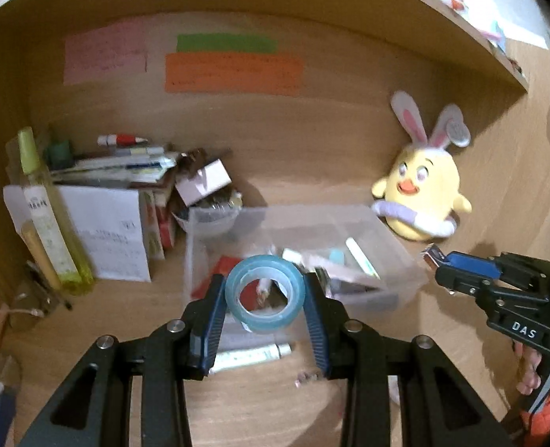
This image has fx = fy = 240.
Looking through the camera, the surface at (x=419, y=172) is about 359 mm away.
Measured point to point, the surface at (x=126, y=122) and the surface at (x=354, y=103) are 380 mm apart.
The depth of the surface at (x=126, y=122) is 297 mm.
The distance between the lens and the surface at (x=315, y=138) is 398 mm.
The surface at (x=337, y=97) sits 361 mm from the camera.
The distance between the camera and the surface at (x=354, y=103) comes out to 374 mm.
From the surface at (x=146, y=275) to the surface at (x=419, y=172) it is 449 mm.
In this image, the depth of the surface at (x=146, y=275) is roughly 277 mm.
